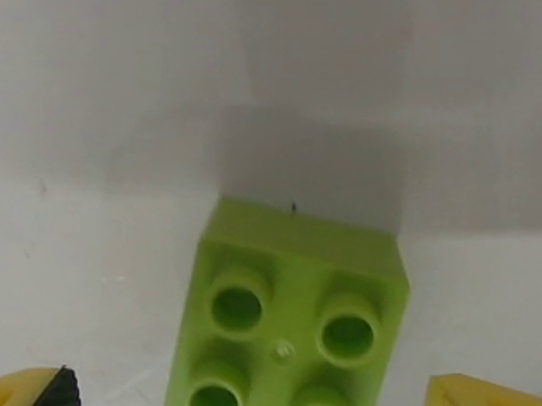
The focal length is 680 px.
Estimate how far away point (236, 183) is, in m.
0.11
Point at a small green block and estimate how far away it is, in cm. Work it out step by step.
Pixel: (298, 296)
Edge pixels: (184, 307), (389, 353)
Span in the image = sqrt((389 - 184)^2 + (353 - 307)^2) = 210 px
Physical span: about 3.1 cm
Distance = focal length * physical span / span in the image = 680 * 3.1 / 210 = 10.0 cm
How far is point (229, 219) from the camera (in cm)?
10.6
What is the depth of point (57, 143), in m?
0.12
